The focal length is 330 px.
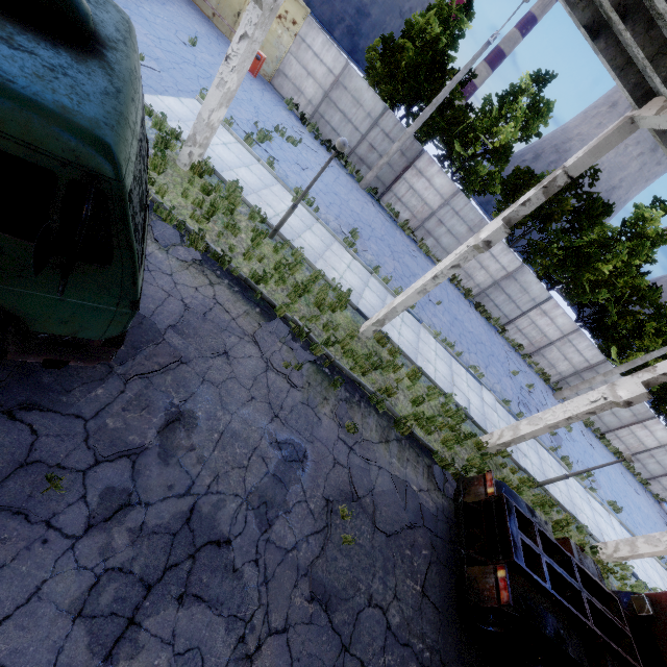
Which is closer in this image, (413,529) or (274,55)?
(413,529)

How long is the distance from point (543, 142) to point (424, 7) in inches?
1476

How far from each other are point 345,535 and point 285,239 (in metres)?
8.15

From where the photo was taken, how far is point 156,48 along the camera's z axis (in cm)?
1213

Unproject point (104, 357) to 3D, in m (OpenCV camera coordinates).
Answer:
(-2.77, 0.30, 4.04)

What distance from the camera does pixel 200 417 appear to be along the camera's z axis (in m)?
5.57

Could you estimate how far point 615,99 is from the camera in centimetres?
6775

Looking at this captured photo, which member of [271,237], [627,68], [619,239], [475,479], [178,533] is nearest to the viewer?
[178,533]

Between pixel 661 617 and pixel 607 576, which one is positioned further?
pixel 607 576

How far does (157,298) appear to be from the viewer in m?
6.30

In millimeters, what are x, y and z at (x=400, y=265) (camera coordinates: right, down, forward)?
(3386, -3438, 16797)

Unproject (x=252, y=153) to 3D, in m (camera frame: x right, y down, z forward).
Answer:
(-3.00, -6.67, 12.38)

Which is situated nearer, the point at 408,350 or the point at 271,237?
the point at 271,237

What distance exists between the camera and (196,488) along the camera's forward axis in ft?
16.2

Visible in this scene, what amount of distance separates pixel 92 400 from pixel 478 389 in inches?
548

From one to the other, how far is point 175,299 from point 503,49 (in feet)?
337

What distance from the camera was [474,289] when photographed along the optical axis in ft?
72.9

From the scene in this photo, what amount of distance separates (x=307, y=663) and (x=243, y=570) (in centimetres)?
153

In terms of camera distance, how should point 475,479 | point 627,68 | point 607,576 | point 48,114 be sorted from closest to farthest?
point 48,114 < point 627,68 < point 475,479 < point 607,576

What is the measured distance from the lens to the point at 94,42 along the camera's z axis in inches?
111

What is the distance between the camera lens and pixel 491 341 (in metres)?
20.2

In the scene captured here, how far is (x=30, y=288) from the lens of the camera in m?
2.94

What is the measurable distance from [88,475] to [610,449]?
1278 inches
